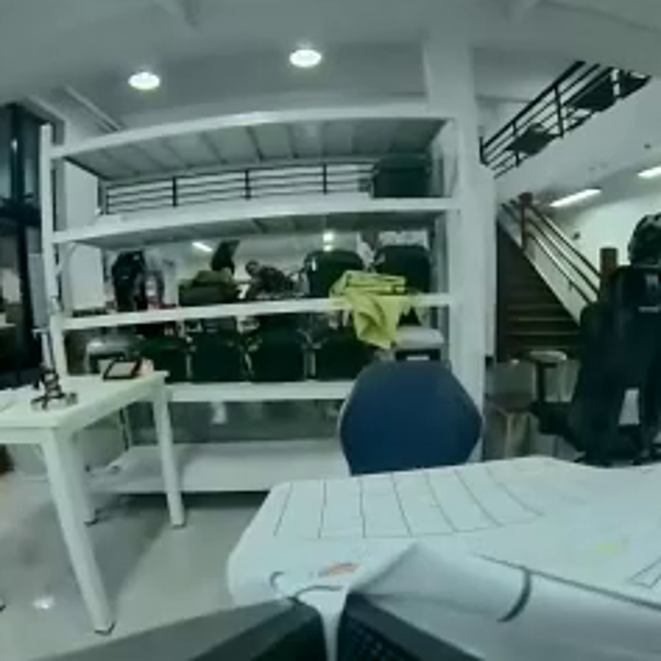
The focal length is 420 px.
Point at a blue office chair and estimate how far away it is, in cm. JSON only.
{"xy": [411, 419], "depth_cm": 118.8}
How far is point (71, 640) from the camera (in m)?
1.132
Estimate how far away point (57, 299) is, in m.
1.747
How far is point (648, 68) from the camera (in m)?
1.868
